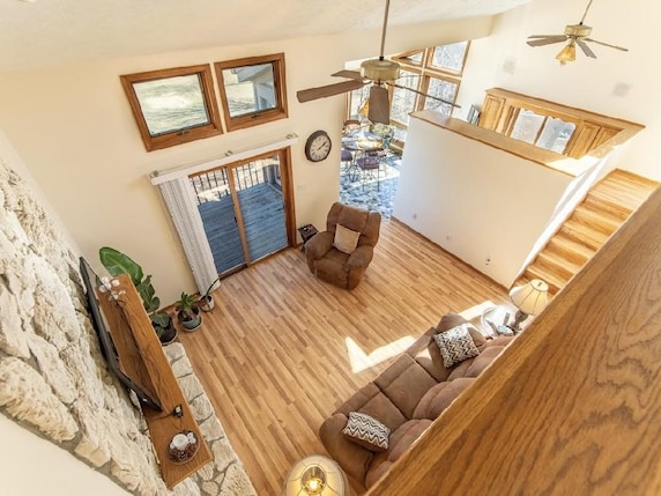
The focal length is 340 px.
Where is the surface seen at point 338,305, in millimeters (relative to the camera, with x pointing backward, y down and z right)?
(-4750, 810, 106)

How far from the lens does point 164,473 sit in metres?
1.96

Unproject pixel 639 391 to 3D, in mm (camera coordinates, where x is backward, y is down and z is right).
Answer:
(-470, 199, 429)

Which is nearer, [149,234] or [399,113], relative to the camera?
[149,234]

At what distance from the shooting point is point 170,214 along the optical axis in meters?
3.89

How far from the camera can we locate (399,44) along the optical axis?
4.57 meters

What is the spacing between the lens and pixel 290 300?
484 centimetres

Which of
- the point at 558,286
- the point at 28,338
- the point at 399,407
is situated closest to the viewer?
the point at 28,338

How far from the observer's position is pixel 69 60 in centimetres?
264

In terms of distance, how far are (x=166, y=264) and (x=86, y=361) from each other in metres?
2.86

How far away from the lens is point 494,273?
16.6ft

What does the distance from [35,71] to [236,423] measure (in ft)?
11.8

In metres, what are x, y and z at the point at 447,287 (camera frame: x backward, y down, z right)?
(-5.05, 0.59, 1.75)

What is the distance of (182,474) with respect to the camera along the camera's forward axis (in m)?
1.96

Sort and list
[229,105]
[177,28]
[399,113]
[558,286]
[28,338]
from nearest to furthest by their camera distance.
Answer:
[28,338] → [177,28] → [229,105] → [558,286] → [399,113]

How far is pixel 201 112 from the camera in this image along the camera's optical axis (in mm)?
3778

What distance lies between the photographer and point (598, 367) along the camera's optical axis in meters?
0.50

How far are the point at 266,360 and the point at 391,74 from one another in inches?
132

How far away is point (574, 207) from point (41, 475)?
19.3 ft

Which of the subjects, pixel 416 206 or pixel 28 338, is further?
pixel 416 206

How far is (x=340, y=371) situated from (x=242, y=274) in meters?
2.18

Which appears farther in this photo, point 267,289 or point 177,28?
point 267,289

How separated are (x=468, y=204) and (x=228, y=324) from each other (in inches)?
150
